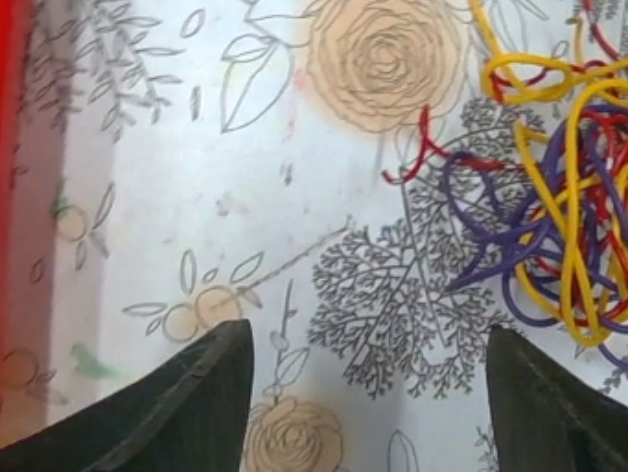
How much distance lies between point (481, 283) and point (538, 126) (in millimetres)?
44

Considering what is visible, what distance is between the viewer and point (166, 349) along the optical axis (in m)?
0.188

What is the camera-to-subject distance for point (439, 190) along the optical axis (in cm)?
18.8

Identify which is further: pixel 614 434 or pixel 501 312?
pixel 501 312

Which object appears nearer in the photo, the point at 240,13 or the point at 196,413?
the point at 196,413

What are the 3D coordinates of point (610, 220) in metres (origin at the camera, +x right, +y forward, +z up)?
(0.075, 0.177, 0.004)

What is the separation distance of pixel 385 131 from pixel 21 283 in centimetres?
9.8

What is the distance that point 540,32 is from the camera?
0.184 meters

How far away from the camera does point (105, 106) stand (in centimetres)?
18.0

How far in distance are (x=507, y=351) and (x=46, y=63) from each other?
0.127m

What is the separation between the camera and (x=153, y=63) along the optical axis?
180 millimetres

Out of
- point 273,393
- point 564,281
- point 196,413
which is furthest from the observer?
point 273,393

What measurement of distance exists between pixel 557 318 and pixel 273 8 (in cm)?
10.8

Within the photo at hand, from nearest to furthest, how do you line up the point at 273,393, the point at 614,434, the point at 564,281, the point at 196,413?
the point at 614,434, the point at 196,413, the point at 564,281, the point at 273,393

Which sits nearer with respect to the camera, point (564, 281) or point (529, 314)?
point (564, 281)

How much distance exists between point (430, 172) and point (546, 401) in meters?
0.098

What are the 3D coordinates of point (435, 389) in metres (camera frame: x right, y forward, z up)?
(0.033, 0.195, -0.042)

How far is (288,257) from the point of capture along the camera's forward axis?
0.615 ft

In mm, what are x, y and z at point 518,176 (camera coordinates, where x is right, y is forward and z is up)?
(54, 189, 16)

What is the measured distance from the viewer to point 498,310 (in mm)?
193

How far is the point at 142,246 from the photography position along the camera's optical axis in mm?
185

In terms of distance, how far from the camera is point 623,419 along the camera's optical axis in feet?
0.296
